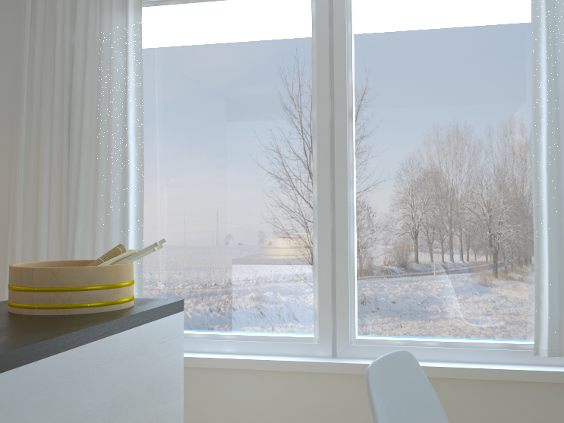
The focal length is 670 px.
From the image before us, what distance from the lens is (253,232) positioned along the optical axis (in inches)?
136

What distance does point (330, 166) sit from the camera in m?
3.34

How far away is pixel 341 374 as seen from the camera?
324cm

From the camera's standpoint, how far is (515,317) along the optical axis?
313 centimetres

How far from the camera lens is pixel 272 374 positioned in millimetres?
3330

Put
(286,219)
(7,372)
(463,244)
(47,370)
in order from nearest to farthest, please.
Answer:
(7,372), (47,370), (463,244), (286,219)

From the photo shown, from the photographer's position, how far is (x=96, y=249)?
11.3 ft

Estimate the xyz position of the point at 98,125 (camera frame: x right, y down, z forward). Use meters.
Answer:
(-0.95, -0.44, 3.49)

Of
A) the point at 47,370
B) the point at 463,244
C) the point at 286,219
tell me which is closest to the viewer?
the point at 47,370

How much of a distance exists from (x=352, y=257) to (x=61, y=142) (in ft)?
5.38

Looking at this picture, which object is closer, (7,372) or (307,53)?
(7,372)

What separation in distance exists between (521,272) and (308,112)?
1293 millimetres

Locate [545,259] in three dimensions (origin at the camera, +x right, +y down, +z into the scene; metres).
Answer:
(1.17, 0.21, 2.94)

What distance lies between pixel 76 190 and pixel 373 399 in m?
2.44

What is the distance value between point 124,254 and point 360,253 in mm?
1386

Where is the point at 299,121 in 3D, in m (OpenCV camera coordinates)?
(0.09, -0.46, 3.40)

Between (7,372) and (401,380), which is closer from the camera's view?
(7,372)

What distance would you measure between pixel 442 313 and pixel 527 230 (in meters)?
0.56

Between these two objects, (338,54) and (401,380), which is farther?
(338,54)

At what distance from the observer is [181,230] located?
356 cm

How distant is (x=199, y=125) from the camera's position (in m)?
3.54

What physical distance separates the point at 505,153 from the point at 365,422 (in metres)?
1.44

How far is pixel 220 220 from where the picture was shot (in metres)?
3.51
